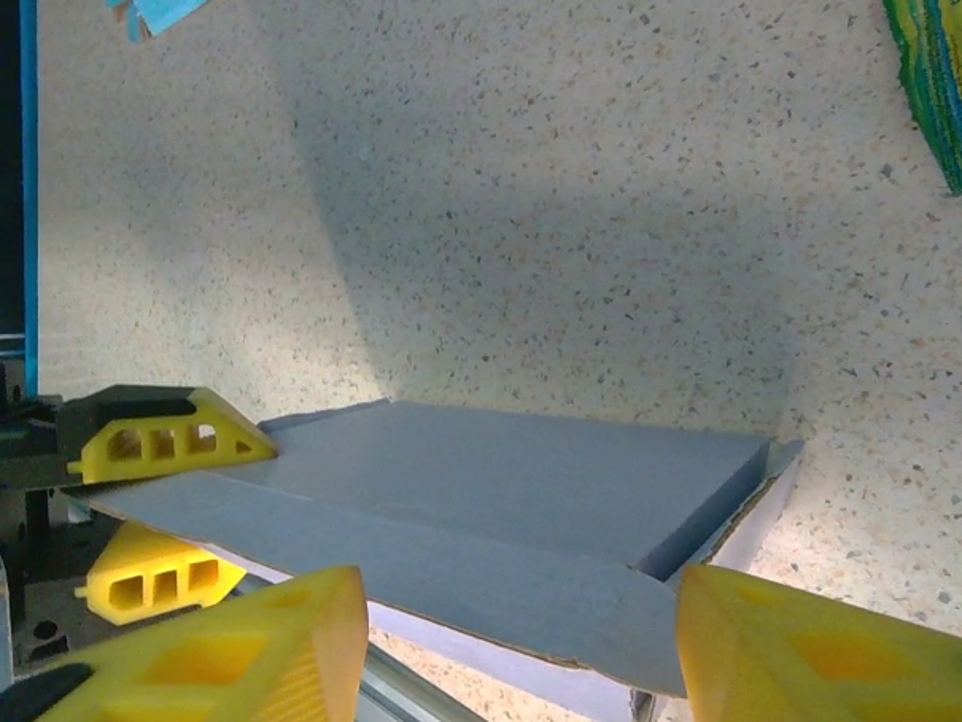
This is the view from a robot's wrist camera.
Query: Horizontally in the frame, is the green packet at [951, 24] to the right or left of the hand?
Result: right
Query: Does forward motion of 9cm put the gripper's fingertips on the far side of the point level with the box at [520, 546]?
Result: yes
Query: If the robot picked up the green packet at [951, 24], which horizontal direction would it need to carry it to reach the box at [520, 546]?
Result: left
